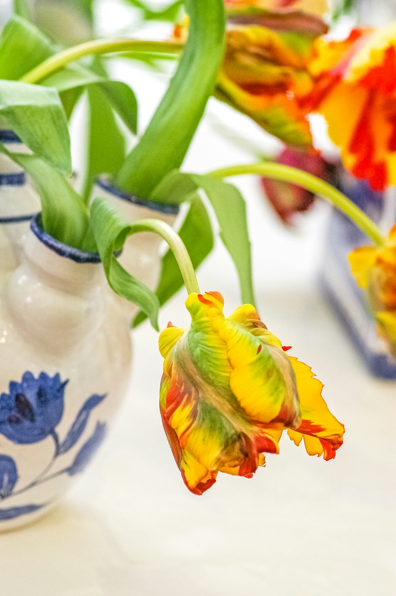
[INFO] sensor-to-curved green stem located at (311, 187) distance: 465 millimeters
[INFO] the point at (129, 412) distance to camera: 628 millimeters
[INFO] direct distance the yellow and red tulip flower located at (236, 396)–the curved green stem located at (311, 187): 163 millimeters
